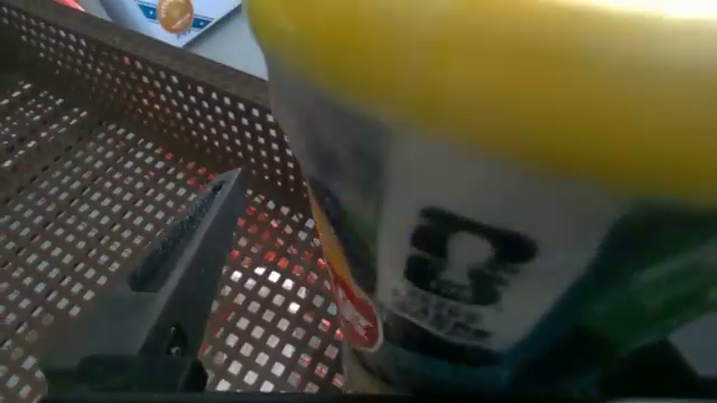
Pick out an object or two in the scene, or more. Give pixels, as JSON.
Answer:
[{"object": "chip can", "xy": [482, 258]}]

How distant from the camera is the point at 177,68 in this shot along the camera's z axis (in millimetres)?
235
